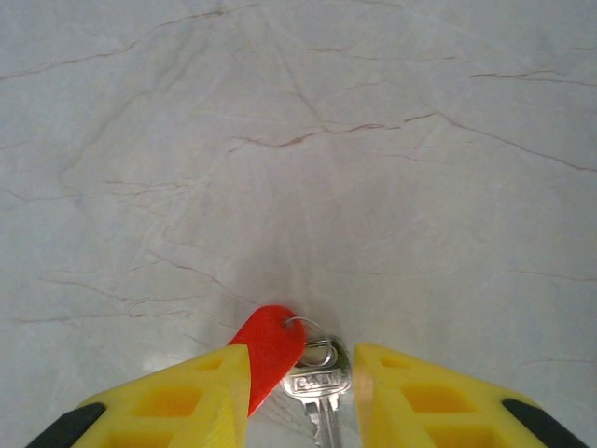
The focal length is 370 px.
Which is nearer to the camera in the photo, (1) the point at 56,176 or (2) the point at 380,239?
(2) the point at 380,239

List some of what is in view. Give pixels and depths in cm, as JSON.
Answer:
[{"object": "silver key", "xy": [319, 385], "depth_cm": 12.4}]

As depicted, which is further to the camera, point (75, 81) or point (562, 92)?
point (75, 81)

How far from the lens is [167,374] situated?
7.5 centimetres

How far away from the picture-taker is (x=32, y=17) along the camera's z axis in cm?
14.3

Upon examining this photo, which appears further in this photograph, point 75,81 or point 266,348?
point 75,81

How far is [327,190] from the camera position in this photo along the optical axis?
12.3 centimetres

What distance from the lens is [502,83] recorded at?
0.366ft

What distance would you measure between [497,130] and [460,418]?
0.09 m

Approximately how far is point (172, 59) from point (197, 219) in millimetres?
59

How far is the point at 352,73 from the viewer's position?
0.394 ft

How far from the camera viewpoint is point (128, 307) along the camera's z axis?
139 millimetres

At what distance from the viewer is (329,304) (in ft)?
0.41

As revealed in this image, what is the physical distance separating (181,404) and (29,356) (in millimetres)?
115

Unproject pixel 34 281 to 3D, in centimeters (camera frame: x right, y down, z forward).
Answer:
(-10.5, 2.3, 14.7)

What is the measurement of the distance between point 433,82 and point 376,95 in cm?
1.8

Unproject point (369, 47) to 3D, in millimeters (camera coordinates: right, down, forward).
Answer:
(25, -58, 119)

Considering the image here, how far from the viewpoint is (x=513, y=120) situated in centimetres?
11.1
